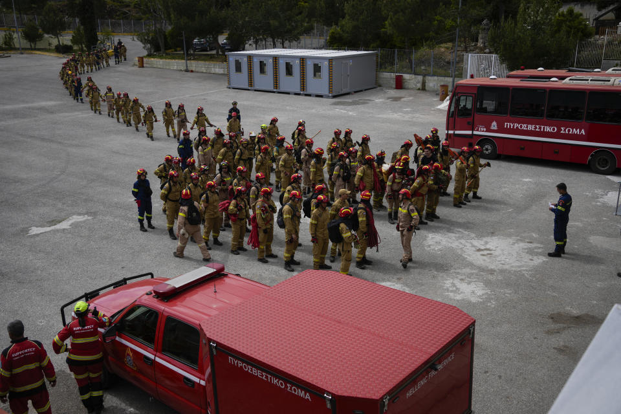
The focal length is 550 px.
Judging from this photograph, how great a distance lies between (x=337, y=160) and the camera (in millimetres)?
16344

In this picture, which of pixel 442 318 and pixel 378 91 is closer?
pixel 442 318

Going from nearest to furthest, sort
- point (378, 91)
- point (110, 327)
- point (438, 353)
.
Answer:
point (438, 353)
point (110, 327)
point (378, 91)

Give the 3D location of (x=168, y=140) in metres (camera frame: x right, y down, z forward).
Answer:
(-6.25, -2.95, 24.02)

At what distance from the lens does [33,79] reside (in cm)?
4144

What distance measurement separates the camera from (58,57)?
2109 inches

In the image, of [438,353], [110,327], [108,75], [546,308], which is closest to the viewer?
[438,353]

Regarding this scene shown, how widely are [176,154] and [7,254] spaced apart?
9.86 m

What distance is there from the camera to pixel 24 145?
77.2ft

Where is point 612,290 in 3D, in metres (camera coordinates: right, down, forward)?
(5.89, 1.62, 10.65)

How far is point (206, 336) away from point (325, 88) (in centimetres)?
2891

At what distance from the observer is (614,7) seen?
41.8m

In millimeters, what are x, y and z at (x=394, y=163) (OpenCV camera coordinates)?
(2269, -1156, 14664)

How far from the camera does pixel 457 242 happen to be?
43.4 ft

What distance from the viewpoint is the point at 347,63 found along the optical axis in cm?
3372

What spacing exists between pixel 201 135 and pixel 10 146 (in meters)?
10.3

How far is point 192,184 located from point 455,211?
7.32 m

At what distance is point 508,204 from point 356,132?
1017cm

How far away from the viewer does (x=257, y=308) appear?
5953mm

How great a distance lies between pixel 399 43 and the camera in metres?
40.9

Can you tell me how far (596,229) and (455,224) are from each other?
3442 millimetres

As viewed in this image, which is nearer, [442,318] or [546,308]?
[442,318]

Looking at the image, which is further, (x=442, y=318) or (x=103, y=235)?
(x=103, y=235)
